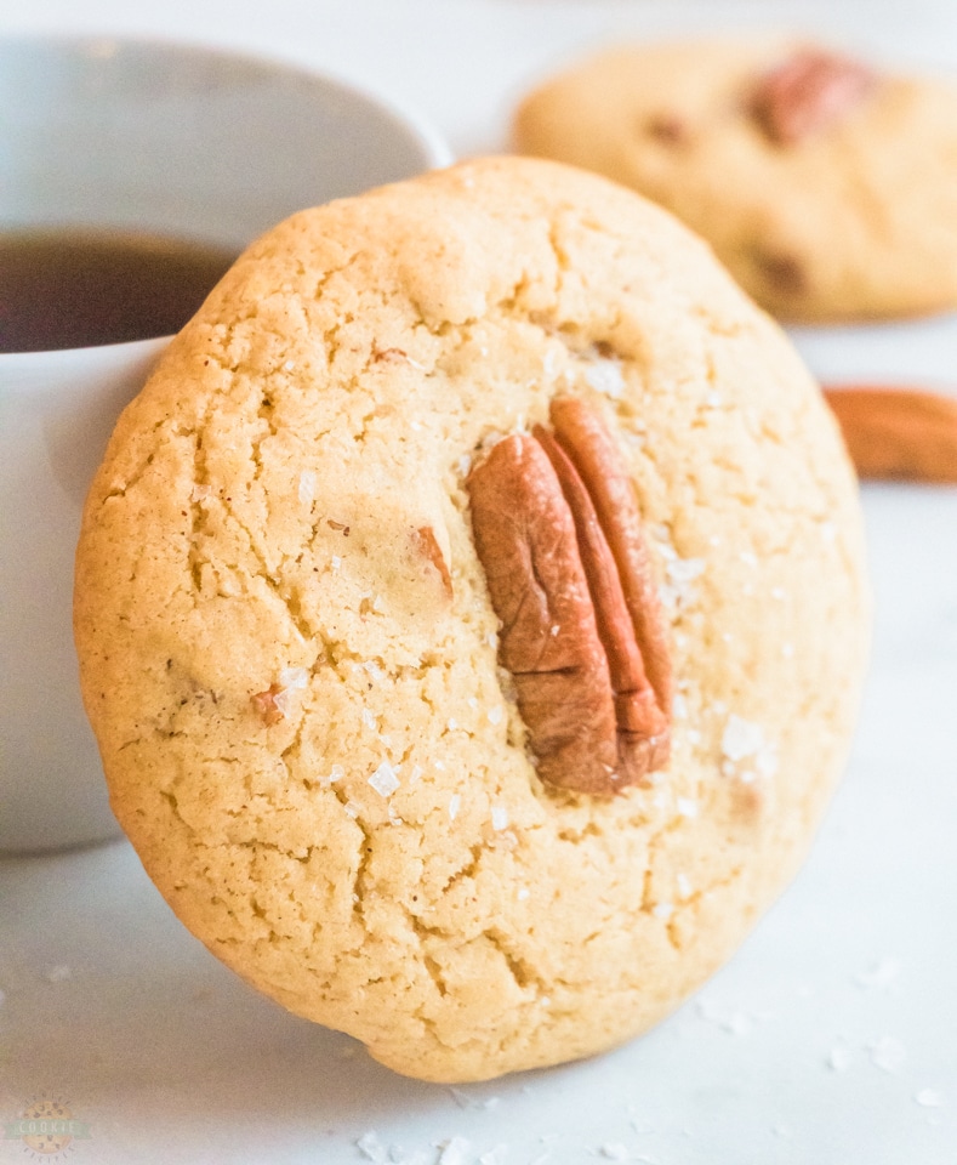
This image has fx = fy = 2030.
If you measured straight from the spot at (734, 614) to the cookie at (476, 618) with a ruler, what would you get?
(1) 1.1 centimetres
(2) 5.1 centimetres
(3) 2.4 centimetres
(3)

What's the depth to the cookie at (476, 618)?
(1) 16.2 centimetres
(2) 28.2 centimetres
(1)

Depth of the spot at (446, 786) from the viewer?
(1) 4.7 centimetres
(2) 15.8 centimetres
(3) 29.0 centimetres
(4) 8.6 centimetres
(2)

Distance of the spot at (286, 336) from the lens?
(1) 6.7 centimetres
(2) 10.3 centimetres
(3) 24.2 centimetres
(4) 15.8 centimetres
(4)

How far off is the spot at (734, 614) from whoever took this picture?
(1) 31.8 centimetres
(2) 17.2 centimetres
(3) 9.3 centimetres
(2)

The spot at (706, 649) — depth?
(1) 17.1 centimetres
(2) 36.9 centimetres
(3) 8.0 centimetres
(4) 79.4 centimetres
(1)

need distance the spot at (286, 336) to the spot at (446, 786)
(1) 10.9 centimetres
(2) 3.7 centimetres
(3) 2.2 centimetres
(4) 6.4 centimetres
(2)

